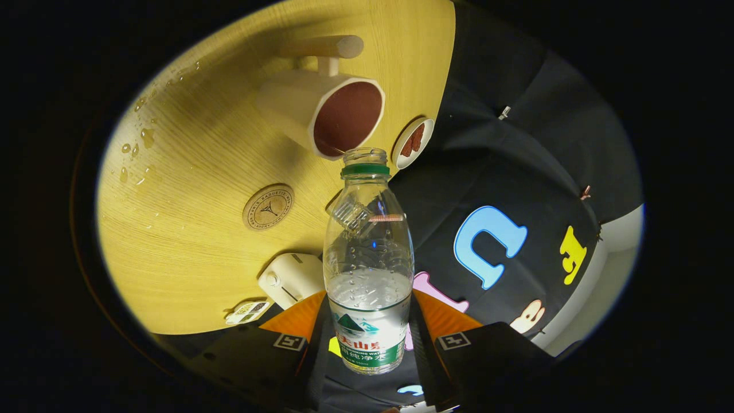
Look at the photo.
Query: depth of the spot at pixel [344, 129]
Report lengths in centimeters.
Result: 15.9 centimeters
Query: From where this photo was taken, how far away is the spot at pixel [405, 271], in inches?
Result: 4.1 inches
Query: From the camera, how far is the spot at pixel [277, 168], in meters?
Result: 0.220 meters
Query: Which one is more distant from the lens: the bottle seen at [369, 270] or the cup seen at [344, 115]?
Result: the cup
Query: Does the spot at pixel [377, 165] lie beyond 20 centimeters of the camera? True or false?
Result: false
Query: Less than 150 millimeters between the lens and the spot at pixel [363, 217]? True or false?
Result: true
